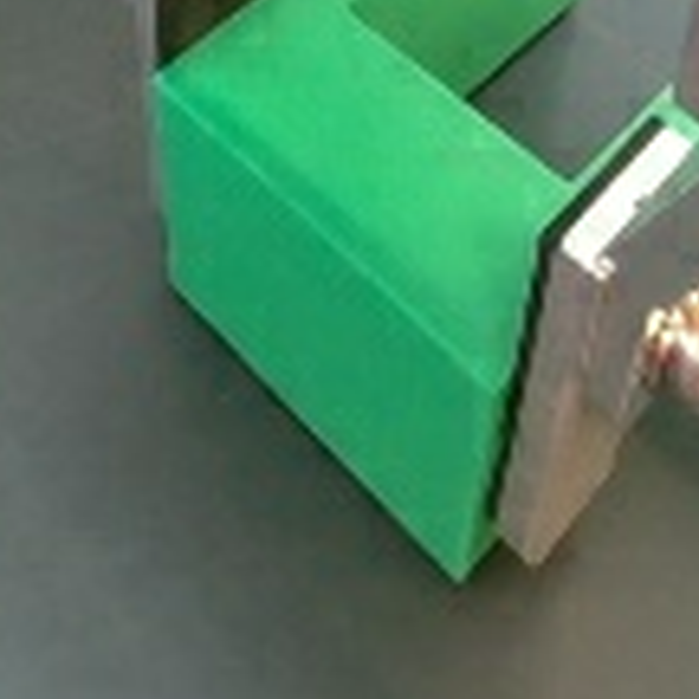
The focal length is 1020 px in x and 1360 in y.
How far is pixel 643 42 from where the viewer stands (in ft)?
0.688

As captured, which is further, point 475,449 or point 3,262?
point 3,262

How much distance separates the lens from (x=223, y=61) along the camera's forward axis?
6.22 inches

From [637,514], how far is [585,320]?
4.2 centimetres

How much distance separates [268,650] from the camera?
0.134m

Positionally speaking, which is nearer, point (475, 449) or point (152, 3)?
point (475, 449)

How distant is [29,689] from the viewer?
0.422ft

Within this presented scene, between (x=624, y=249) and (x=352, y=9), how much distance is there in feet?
0.234

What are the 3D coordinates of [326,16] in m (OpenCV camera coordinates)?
(-0.004, -0.039, 0.166)

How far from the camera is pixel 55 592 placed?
137 mm

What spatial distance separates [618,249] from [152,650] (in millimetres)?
70

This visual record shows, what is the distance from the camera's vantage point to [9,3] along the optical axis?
0.669 feet

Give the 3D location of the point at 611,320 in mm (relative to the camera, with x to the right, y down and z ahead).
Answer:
(29, -2, 117)

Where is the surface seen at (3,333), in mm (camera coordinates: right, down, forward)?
(-55, -2, 160)

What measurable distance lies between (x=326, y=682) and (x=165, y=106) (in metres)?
0.072

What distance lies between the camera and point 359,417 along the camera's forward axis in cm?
15.1

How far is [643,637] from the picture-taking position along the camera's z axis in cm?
14.0

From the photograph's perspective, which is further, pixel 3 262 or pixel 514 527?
pixel 3 262

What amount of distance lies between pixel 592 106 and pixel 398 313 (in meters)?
0.079

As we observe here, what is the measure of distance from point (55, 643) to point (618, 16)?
14.7 centimetres

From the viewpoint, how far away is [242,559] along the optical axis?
14.1cm
